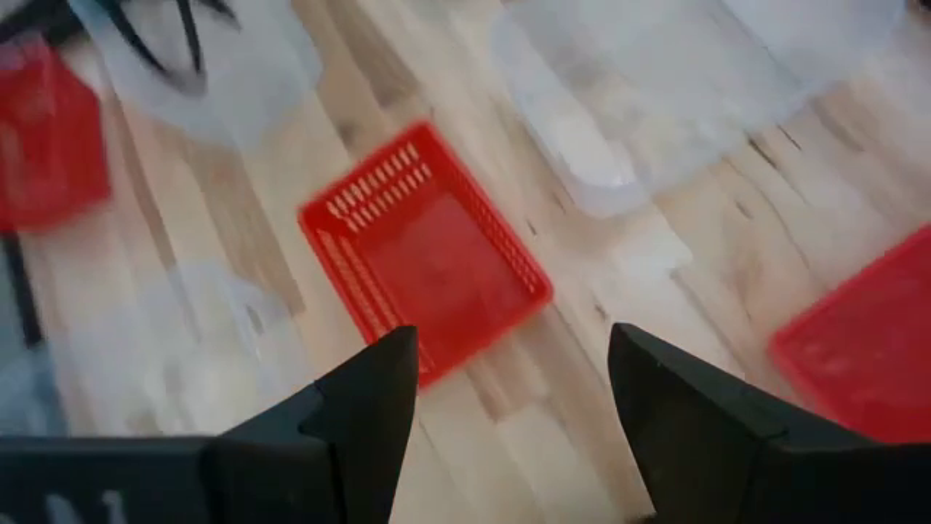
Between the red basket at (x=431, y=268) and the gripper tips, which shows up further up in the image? The red basket at (x=431, y=268).
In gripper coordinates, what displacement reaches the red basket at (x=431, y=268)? 0.041 meters left / 0.072 meters down / 0.237 meters forward.
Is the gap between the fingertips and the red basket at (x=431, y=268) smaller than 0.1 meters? No.
